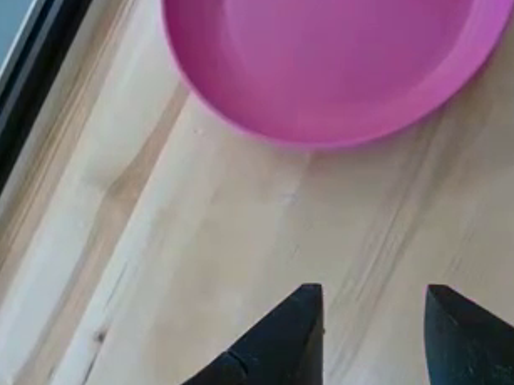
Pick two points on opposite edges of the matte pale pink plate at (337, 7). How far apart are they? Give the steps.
Actual size ≈ 18.1 cm
Edge pixels: (166, 29), (501, 29)
Apparent size = 501 − 166 = 335 px
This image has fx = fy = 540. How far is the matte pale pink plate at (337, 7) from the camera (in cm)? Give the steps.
Distance = focal length × actual size ÷ apparent size = 540 × 18.1 ÷ 335 = 29.2 cm
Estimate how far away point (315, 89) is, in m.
0.30
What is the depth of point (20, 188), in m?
0.35
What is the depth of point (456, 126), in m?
0.29
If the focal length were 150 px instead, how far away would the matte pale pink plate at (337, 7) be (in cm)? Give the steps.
Distance = focal length × actual size ÷ apparent size = 150 × 18.1 ÷ 335 = 8.1 cm
